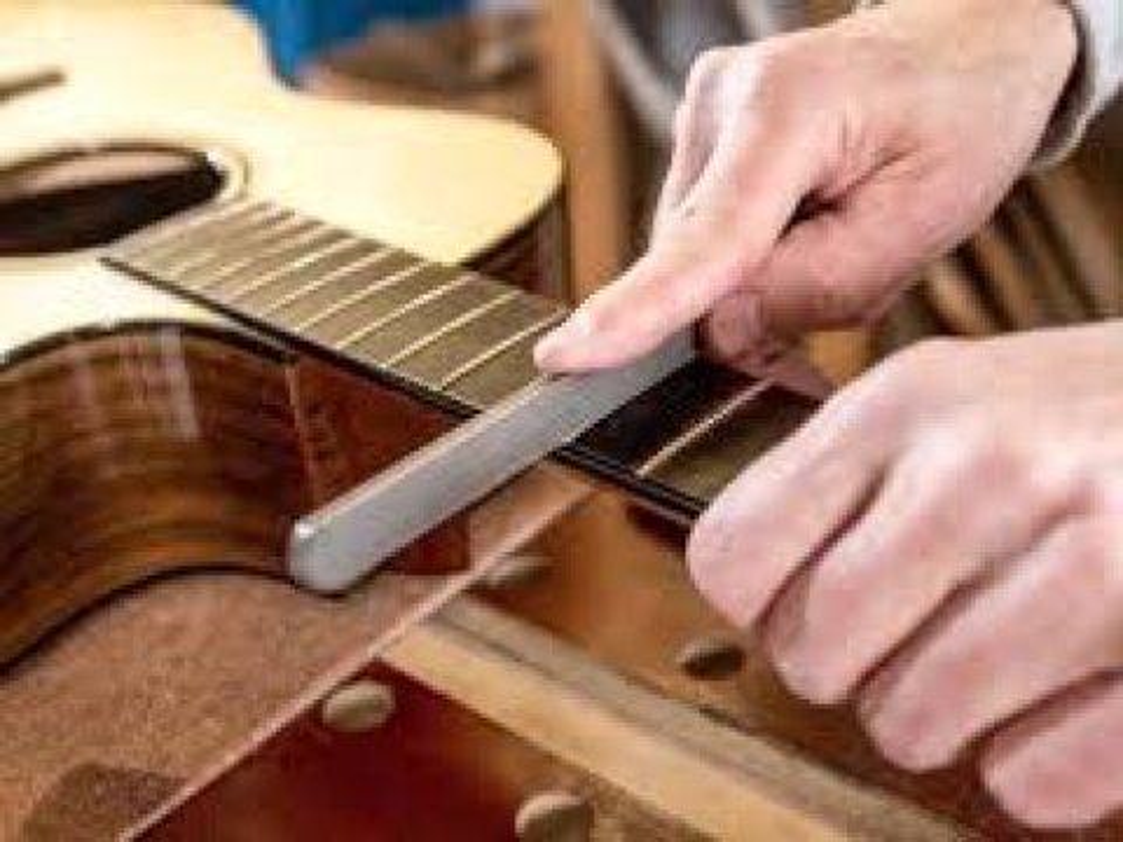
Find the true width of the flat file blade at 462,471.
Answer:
roughly 1.8 cm
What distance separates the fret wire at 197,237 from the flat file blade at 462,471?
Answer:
roughly 27.9 cm
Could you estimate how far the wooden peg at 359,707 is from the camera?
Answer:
roughly 80.4 cm
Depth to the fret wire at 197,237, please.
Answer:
roughly 95.7 cm
